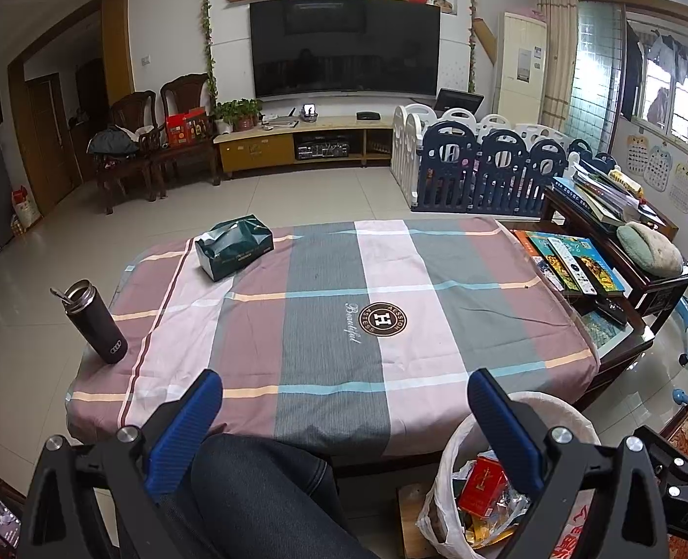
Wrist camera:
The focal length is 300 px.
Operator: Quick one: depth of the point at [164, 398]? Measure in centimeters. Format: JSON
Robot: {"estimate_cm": 36.4}
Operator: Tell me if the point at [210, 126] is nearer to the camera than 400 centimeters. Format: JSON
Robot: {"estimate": true}
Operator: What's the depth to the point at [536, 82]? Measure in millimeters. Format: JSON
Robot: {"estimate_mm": 1861}
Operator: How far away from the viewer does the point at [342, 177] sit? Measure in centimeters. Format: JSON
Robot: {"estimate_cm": 227.5}
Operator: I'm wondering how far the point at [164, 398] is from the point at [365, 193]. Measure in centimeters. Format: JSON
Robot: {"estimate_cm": 189.3}
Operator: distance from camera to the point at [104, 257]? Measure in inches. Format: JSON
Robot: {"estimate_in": 62.8}
